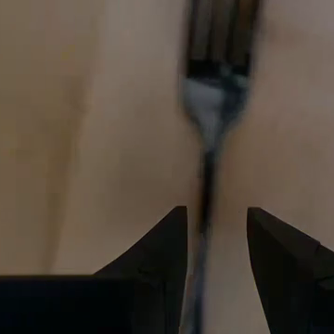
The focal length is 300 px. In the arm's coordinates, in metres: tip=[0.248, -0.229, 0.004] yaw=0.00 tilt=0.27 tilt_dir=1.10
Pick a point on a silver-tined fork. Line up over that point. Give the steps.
Silver-tined fork: at (211, 98)
Going straight down, the gripper lands at: (215, 211)
Offset right in the image ≈ -0.003 m
Offset up in the image ≈ 0.046 m
Image right, in the arm's axes = (cos(yaw), sin(yaw)) = (cos(0.00), sin(0.00)) = (1.000, 0.000)
Image up, in the arm's axes = (-sin(yaw), cos(yaw)) = (0.000, 1.000)
Move = offset right × image right + offset up × image up = -0.003 × (1.000, 0.000) + 0.046 × (0.000, 1.000) = (-0.003, 0.046) m
Target = tip + move = (0.248, -0.229) + (-0.003, 0.046) = (0.245, -0.183) m
Length of the move = √((-0.003)² + 0.046²) = 0.046 m
Lined up before moving (within 0.02 m)? 0.046 ≥ 0.02, so no
